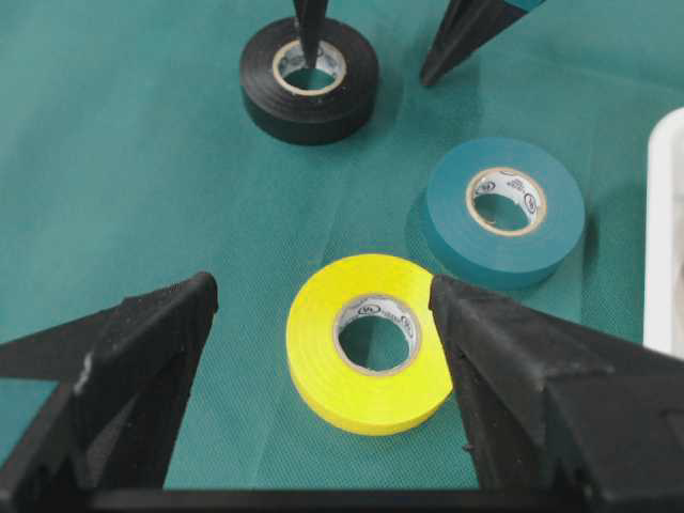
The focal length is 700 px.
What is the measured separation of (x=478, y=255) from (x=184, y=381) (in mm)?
192

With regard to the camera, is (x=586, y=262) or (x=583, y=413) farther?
(x=586, y=262)

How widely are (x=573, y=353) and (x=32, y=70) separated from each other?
0.351 meters

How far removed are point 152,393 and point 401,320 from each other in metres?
0.184

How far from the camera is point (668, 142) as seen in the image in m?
0.308

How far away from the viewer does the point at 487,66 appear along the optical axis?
1.253 ft

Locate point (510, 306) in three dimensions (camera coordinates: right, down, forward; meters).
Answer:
(0.031, 0.007, 0.123)

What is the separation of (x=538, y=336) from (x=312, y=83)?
28.8 cm

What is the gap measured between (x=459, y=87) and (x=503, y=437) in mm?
287

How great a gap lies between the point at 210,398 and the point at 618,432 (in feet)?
0.753

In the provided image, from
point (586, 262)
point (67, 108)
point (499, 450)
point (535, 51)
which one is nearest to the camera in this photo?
point (499, 450)

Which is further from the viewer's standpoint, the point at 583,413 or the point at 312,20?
the point at 312,20

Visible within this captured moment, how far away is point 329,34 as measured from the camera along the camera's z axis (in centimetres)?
35.8

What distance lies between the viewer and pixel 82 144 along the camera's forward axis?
1.136ft

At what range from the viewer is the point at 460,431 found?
0.287m

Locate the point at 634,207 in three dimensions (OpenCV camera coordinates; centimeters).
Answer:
(14.7, -2.9, 34.3)

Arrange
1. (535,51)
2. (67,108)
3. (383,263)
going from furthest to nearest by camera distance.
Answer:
(535,51) > (67,108) > (383,263)

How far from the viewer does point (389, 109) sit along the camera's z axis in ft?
1.199

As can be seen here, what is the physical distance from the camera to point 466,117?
1.198ft

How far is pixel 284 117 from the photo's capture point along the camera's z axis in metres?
0.336

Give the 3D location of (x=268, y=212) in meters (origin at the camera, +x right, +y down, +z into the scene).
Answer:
(-0.033, -0.026, 0.333)

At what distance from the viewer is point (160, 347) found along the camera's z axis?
123 millimetres

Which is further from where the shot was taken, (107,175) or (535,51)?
(535,51)
